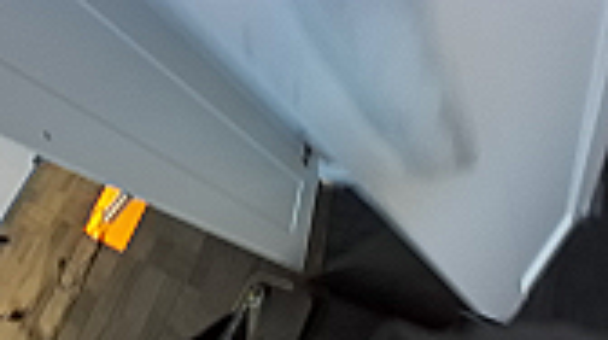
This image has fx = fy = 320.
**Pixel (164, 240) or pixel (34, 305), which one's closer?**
Pixel (164, 240).

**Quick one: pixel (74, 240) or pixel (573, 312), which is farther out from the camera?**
Pixel (74, 240).

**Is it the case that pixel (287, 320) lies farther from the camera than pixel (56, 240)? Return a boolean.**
False

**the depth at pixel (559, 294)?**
0.77 metres.

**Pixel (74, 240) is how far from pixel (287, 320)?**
1.97 metres.

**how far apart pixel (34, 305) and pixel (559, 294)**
2.72 metres.

